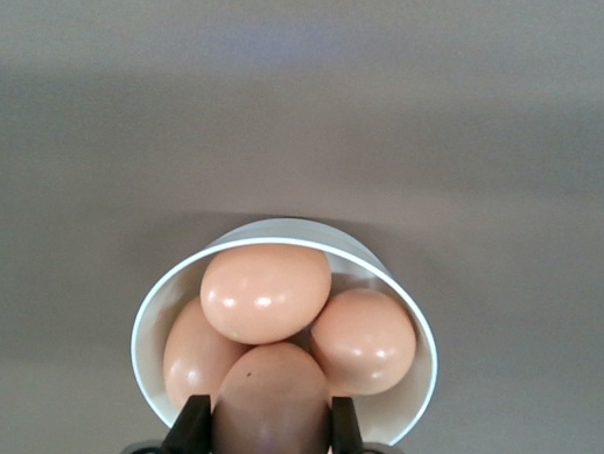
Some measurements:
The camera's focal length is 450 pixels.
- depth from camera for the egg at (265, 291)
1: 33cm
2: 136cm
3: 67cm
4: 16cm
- 4
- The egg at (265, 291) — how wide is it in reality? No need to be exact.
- 5cm.
